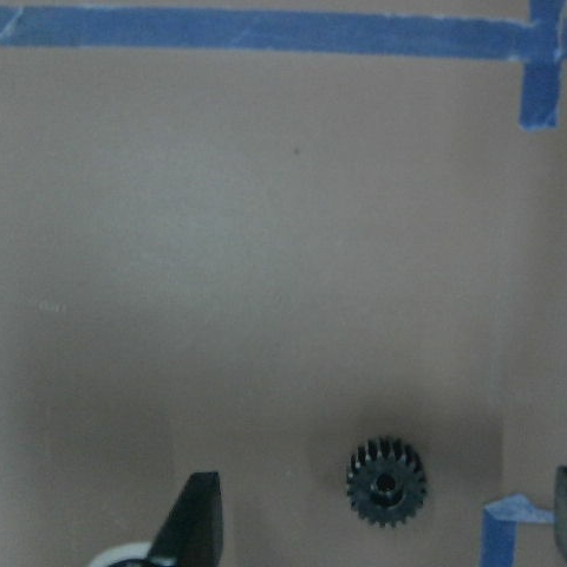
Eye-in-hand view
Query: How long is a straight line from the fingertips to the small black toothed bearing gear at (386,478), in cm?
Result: Roughly 1.1cm.
